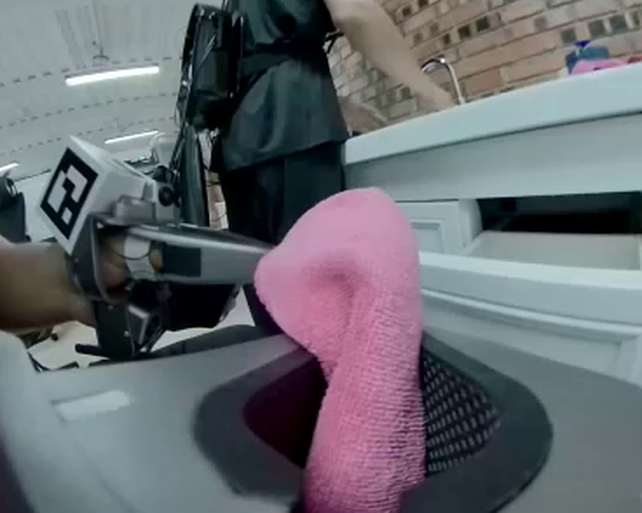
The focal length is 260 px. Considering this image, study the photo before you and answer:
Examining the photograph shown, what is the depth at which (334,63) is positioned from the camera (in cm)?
111.1

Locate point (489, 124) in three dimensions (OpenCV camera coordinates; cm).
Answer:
(21.6, -16.7, 26.7)

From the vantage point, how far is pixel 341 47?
103.0 cm

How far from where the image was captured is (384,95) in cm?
94.5

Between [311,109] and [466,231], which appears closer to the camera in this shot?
[466,231]

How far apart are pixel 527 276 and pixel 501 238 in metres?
0.28

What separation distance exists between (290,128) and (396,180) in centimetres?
23.5

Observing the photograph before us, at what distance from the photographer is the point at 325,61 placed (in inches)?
18.91

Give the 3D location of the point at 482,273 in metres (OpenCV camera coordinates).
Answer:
(0.127, 0.018, 0.188)

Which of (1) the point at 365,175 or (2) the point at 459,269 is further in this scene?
(1) the point at 365,175

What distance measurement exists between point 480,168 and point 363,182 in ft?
0.93

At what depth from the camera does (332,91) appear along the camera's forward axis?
1.591ft

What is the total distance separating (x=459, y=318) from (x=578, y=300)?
11.0cm

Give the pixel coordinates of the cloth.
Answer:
(361, 348)

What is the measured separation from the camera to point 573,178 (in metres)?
0.23

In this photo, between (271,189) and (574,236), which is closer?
(574,236)

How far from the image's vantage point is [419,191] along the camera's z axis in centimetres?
45.5

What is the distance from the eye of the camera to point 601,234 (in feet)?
0.80
